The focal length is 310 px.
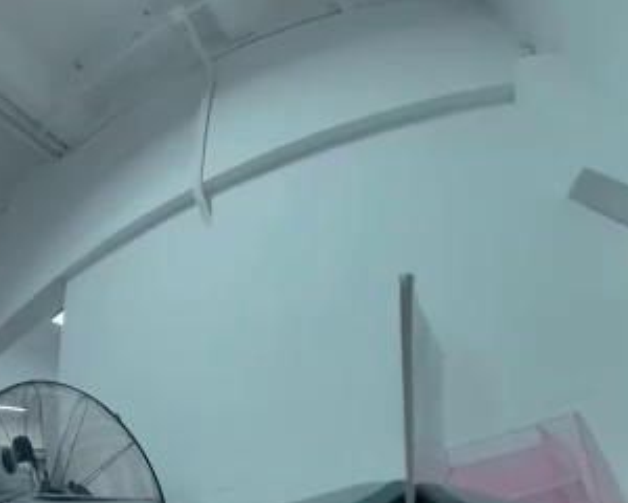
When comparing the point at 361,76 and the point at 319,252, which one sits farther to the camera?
the point at 361,76

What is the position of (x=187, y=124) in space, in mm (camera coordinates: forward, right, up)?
(1562, -609, 598)

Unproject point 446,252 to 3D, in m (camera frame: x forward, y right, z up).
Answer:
(0.815, 0.353, 0.008)

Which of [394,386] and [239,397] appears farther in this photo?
[239,397]

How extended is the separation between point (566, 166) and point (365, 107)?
2.286 feet

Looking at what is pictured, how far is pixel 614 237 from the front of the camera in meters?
0.624

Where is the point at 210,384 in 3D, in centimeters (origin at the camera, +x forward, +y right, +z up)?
(94.7, -33.5, -38.5)

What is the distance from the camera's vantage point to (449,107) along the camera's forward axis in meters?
1.043

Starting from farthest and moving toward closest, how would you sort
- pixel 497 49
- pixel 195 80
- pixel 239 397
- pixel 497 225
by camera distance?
pixel 195 80 → pixel 497 49 → pixel 239 397 → pixel 497 225

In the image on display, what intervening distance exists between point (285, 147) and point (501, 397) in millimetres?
1067

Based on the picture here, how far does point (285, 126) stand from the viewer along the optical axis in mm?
1236

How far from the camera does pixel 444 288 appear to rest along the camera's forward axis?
0.772 m

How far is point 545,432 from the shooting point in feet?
1.477

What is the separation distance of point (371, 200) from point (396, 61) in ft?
2.091

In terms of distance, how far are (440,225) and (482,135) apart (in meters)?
0.384

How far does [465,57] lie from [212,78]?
1217 millimetres

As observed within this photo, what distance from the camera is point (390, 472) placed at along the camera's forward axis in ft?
2.044

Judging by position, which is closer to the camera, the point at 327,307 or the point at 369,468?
the point at 369,468

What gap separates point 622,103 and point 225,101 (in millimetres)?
1525

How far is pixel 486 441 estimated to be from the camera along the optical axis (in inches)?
20.30

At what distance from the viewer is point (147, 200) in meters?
1.416

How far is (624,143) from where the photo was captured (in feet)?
1.919

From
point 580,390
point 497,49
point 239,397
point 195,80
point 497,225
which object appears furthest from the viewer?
point 195,80
